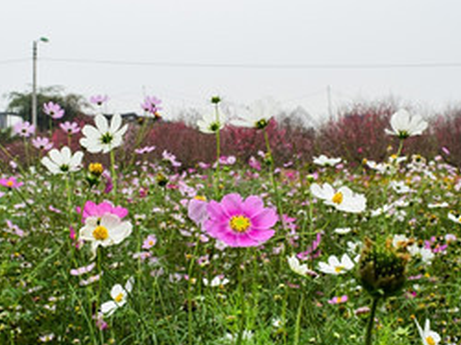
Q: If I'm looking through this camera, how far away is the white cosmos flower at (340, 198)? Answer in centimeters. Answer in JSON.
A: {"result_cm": 80.4}
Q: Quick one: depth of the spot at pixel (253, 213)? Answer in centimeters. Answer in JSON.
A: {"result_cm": 50.1}
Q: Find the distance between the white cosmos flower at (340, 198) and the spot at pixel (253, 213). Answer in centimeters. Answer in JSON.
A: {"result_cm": 32.4}
